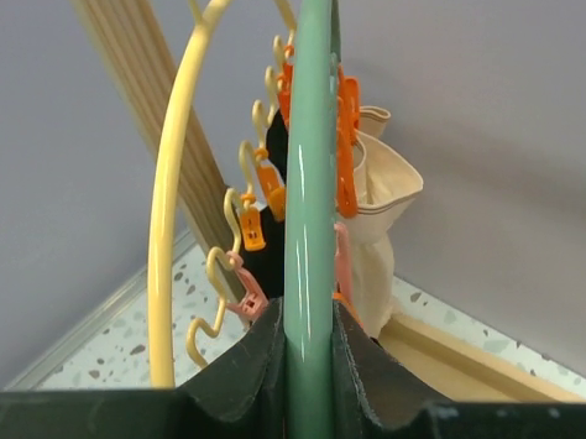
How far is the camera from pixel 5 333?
0.758m

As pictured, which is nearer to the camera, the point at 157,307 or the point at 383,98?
the point at 157,307

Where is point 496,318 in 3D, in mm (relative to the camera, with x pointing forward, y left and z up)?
(622, -268, -131)

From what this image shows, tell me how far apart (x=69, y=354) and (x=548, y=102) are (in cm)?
74.1

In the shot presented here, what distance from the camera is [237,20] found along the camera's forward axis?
0.611 m

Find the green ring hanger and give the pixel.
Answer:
[309,256]

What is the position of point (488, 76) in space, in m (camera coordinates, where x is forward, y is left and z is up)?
(0.412, -0.166, 0.121)

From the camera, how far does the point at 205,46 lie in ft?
0.878

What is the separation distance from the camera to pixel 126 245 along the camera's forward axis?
0.863 meters

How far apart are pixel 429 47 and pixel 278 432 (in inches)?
16.36

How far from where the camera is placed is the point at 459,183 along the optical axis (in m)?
0.516

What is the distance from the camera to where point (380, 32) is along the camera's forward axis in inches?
18.39

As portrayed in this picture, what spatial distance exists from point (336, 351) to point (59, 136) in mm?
710

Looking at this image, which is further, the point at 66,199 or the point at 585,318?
the point at 66,199

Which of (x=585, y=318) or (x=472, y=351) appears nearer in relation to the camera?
(x=585, y=318)

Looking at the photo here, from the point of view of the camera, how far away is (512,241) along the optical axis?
20.26 inches

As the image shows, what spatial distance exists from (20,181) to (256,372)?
71.0 cm

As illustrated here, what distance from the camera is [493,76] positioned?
0.409 meters
